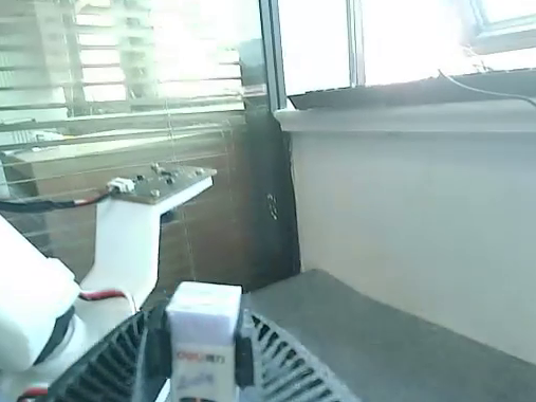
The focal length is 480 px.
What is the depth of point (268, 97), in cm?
76.5
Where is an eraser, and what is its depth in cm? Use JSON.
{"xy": [201, 386], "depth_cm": 12.2}
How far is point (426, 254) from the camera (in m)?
0.591
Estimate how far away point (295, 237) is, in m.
0.819
